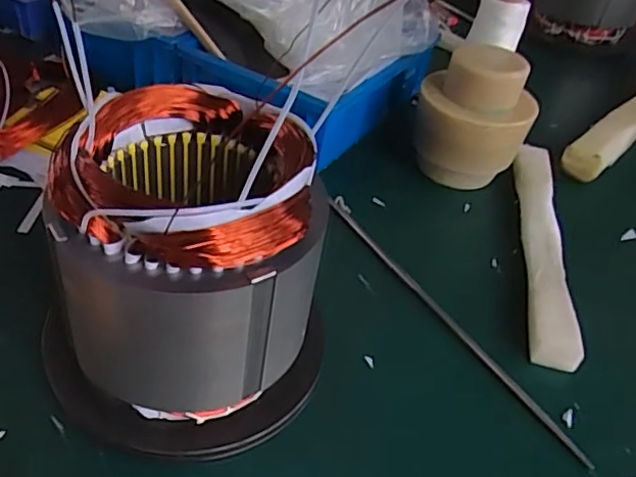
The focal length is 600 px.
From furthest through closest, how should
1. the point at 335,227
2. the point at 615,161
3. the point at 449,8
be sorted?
1. the point at 449,8
2. the point at 615,161
3. the point at 335,227

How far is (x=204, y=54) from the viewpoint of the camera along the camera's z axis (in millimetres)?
613

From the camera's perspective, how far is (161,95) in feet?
1.14

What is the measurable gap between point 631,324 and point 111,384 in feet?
1.40

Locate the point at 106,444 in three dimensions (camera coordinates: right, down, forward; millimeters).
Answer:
(-129, 126, 356)

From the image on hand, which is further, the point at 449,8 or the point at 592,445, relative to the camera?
the point at 449,8

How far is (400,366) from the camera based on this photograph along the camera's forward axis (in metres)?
0.45

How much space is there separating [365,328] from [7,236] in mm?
306

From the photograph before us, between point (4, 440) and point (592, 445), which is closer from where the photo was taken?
point (4, 440)

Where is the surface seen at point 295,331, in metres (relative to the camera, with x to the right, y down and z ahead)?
(-0.014, 0.056, 0.359)

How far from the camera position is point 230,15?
0.65m

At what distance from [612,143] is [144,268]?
24.08 inches

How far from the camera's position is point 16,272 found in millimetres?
455

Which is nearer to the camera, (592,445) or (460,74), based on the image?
(592,445)

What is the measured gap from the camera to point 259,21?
2.059 feet

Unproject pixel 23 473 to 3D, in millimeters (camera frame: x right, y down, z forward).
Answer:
(-173, 138, 340)

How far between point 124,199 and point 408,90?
598 mm

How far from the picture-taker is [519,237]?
0.58 metres

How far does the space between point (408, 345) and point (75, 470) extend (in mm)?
249

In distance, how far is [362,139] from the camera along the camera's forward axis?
0.69 metres

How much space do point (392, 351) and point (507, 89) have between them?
285 mm

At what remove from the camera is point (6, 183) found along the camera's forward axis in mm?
534

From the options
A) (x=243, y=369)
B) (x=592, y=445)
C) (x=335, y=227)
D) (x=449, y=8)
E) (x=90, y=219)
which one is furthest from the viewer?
(x=449, y=8)
